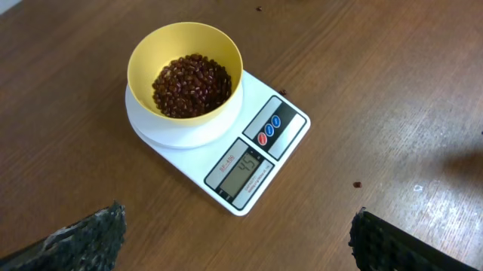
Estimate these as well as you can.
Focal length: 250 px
[request] Any idea how wide the bowl is? (Unit: cm) Leave out the unit.
[reply] 11.7
[request] Estimate how far from the lens the bowl is. (Unit: cm) Leave out the unit.
[reply] 28.8
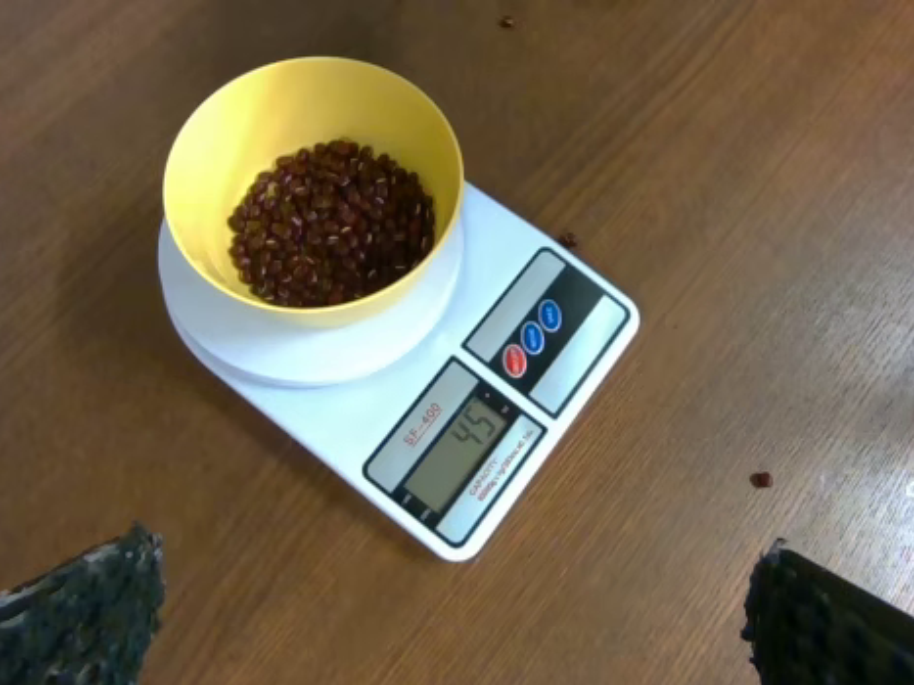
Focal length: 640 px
[request] Estimate how far from the lens the scale is. (Unit: cm) Leave out the unit.
[reply] 29.1
